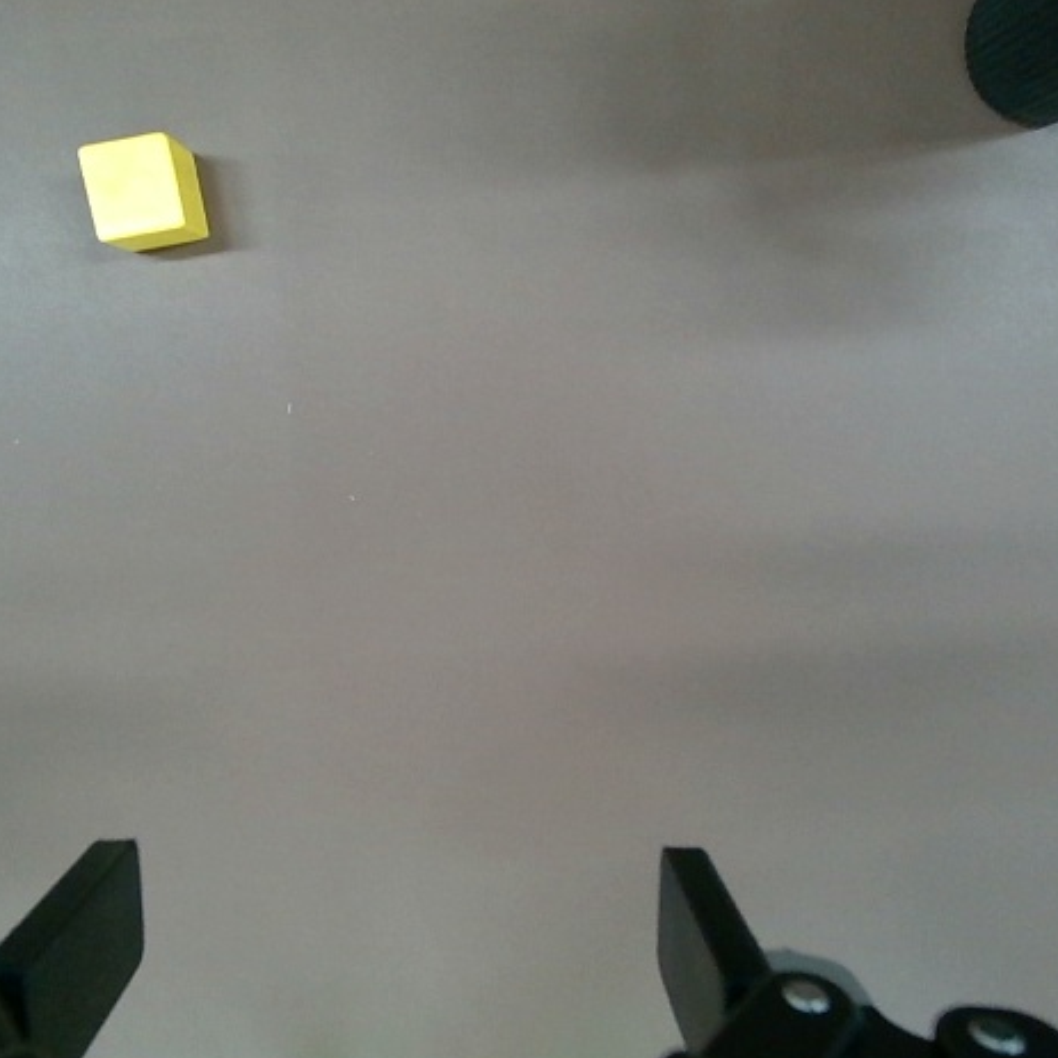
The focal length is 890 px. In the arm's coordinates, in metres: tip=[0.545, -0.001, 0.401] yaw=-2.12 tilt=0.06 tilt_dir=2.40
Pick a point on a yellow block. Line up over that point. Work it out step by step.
Yellow block: at (145, 190)
Where the gripper would land: (451, 529)
Offset right in the picture ≈ -0.160 m
Offset up in the picture ≈ 0.194 m
Picture right, in the arm's axes = (cos(yaw), sin(yaw)) = (cos(-2.12), sin(-2.12)) = (-0.522, -0.853)
Picture up, in the arm's axes = (-sin(yaw), cos(yaw)) = (0.853, -0.522)
Move = offset right * picture right + offset up * picture up = -0.160 * (-0.522, -0.853) + 0.194 * (0.853, -0.522) = (0.249, 0.035) m
Target = tip + move = (0.545, -0.001) + (0.249, 0.035) = (0.794, 0.034) m
Length of the move = sqrt(0.249^2 + 0.035^2) = 0.251 m
Lined up to begin with (within 0.02 m)? 0.251 >= 0.02, so no
